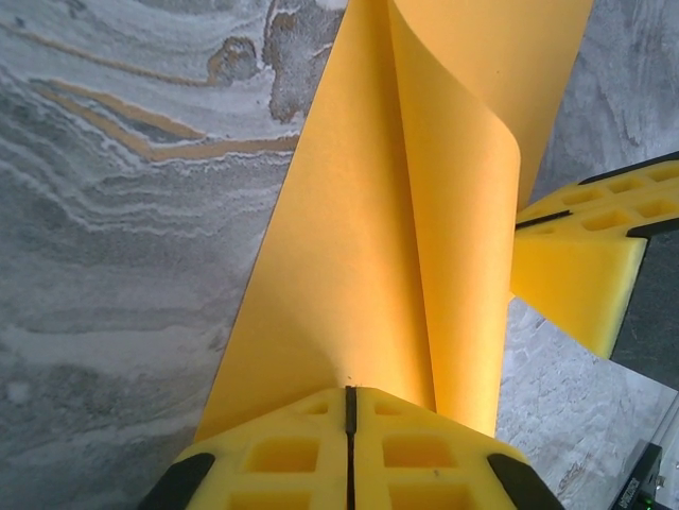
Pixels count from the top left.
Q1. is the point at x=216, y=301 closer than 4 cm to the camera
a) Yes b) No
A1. b

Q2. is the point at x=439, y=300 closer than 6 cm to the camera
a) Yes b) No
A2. b

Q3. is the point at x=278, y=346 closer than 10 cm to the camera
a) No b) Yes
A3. b

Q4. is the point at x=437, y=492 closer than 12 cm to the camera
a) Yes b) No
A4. a

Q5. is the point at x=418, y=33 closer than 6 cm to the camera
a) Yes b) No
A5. b

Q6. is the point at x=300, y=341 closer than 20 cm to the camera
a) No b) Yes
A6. b

